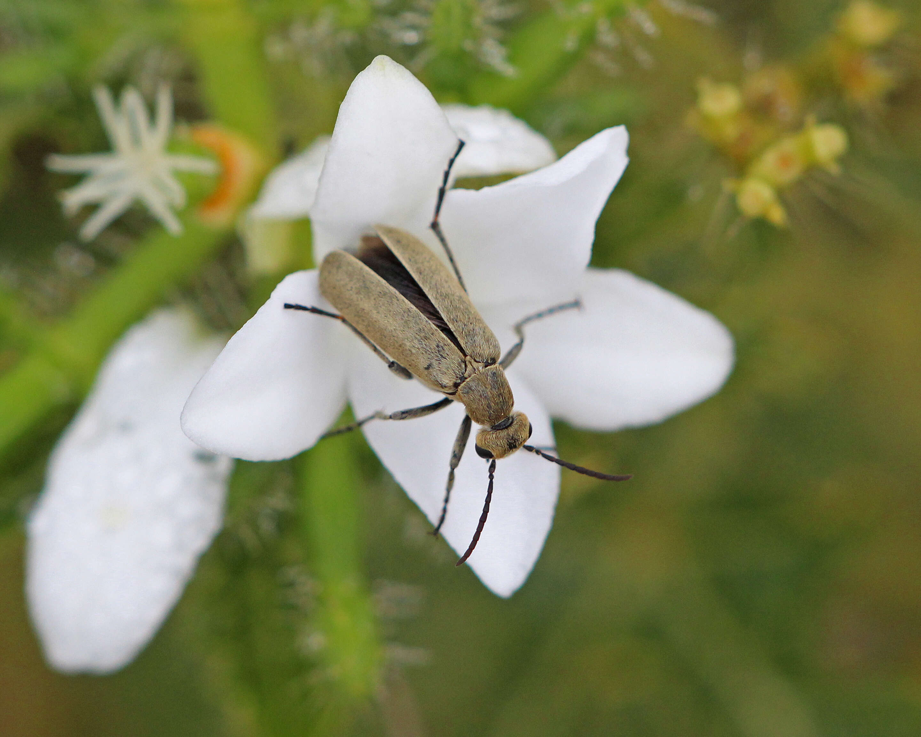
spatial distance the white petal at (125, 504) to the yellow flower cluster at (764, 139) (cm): 3.9
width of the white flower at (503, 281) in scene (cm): 2.2
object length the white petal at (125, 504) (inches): 0.7
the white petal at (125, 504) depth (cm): 7.1
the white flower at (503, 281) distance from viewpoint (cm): 7.0
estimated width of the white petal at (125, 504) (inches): 0.3
